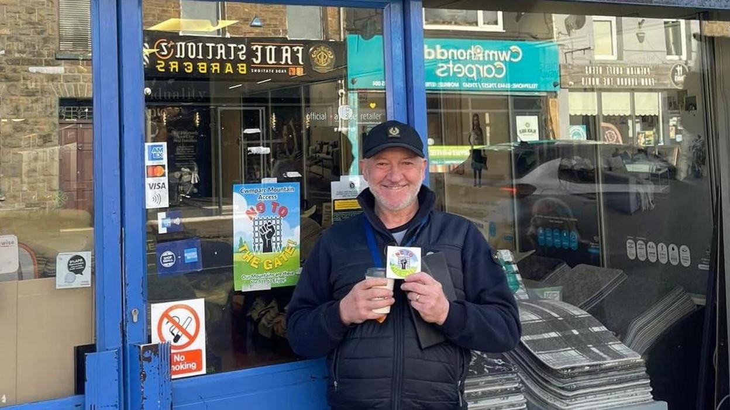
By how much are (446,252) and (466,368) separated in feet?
1.26

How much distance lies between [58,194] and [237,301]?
0.76 meters

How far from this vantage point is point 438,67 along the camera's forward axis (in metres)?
5.12

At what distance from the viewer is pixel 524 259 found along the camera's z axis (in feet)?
16.7

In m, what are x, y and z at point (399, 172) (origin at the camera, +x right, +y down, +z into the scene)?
(0.12, -0.11, 2.34)

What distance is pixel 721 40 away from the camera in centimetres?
383

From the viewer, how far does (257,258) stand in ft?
8.87

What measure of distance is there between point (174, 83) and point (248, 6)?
0.41 meters

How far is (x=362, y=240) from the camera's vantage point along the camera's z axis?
7.73 feet

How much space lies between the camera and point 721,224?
372 cm

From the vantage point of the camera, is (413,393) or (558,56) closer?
(413,393)

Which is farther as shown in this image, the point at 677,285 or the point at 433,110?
the point at 433,110

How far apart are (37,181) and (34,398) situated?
741 millimetres

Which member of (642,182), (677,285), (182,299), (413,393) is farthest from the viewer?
(642,182)

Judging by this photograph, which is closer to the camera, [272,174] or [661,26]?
[272,174]

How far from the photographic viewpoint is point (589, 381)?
286cm

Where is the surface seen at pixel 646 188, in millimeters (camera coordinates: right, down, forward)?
(2069, -125, 5145)

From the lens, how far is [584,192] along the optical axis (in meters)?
5.47

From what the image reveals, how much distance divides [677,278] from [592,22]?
1.76 meters

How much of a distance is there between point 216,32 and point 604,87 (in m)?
3.67

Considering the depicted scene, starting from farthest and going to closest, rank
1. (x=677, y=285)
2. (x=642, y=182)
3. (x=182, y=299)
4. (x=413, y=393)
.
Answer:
1. (x=642, y=182)
2. (x=677, y=285)
3. (x=182, y=299)
4. (x=413, y=393)

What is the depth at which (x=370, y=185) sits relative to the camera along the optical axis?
2.38 m

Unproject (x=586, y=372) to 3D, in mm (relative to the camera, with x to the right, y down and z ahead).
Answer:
(909, 688, 2863)
